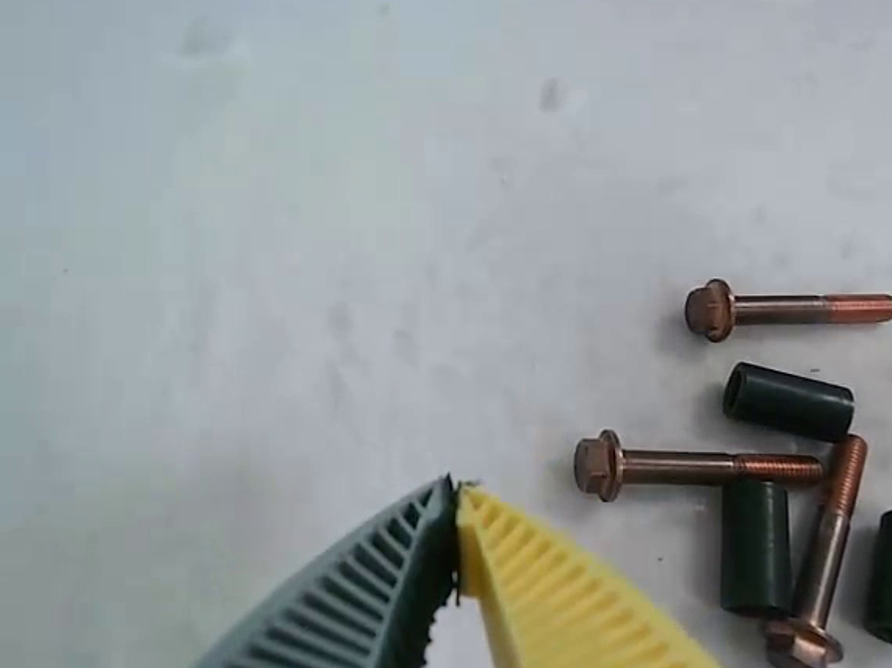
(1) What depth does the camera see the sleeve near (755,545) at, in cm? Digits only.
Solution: 20.3
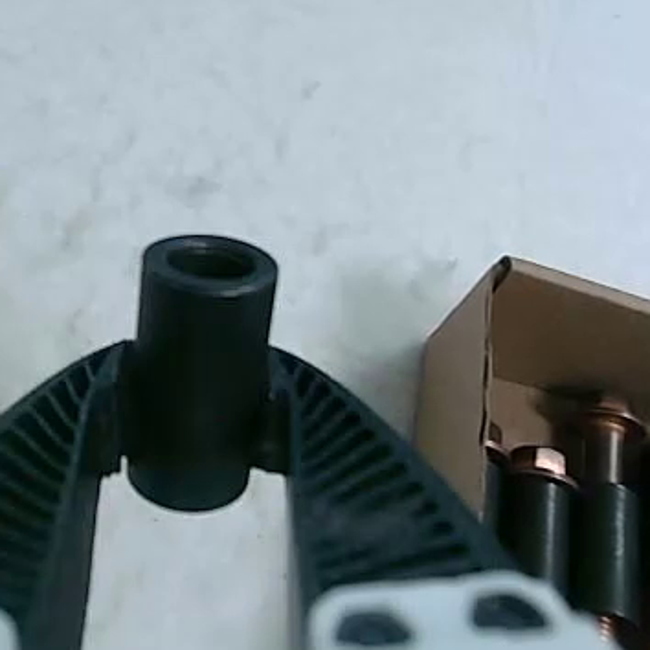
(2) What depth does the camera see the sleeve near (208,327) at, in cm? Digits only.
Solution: 11.2
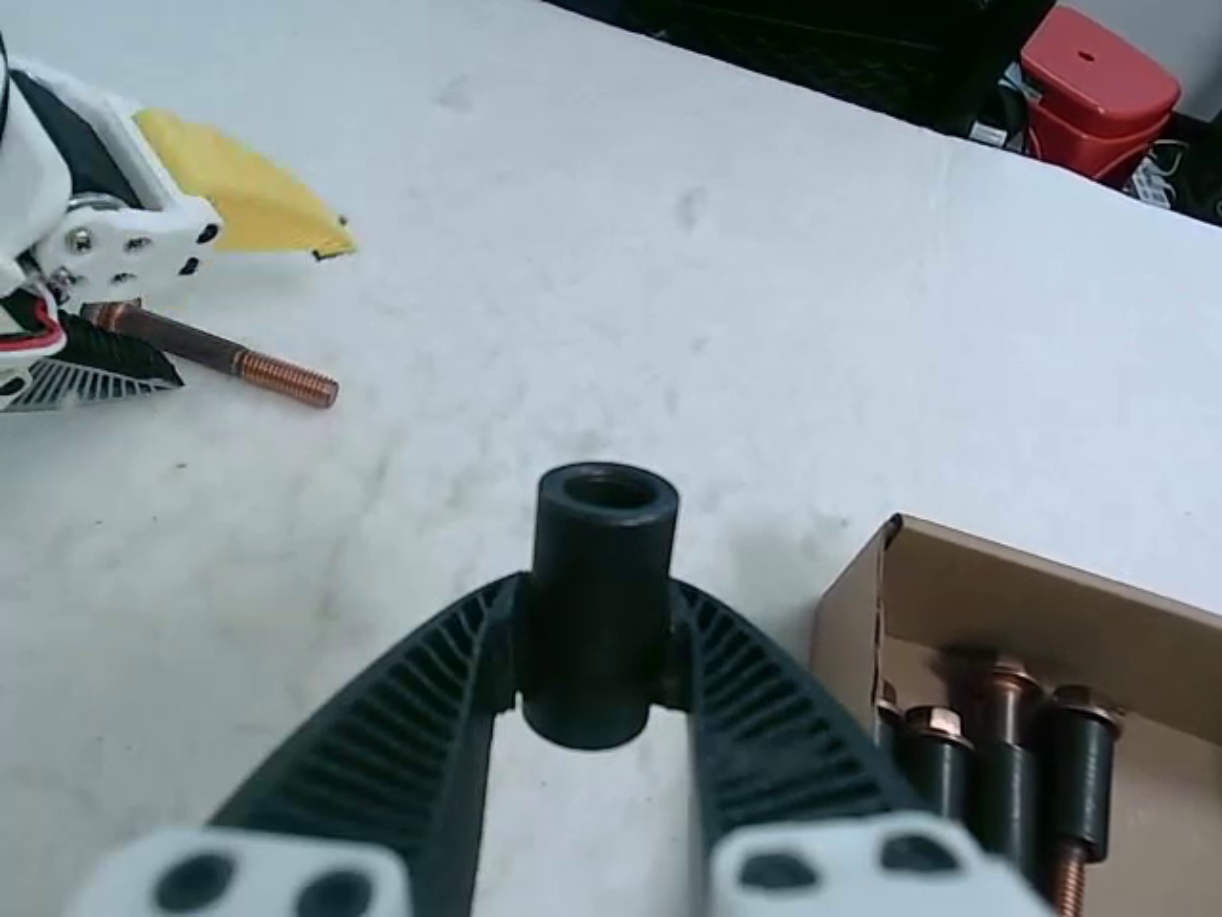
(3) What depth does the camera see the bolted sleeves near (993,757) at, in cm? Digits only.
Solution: 22.7
